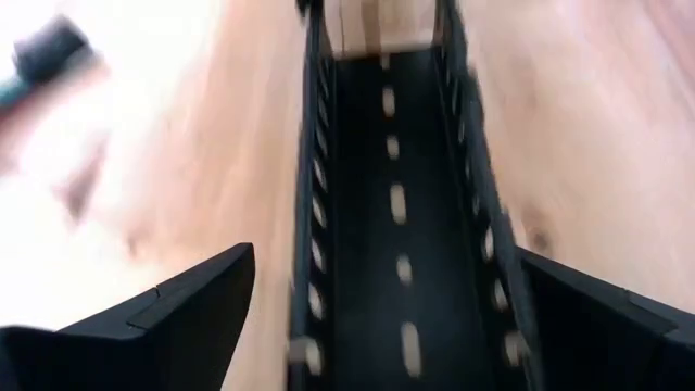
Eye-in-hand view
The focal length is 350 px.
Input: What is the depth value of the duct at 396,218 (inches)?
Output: 5.1 inches
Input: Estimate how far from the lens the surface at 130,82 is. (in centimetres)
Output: 18.4 centimetres
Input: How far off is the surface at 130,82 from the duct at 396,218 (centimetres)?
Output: 16.0 centimetres
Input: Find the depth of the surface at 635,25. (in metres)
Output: 0.153 metres
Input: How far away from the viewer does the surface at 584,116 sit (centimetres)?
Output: 13.6 centimetres
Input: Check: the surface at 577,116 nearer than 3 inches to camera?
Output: no
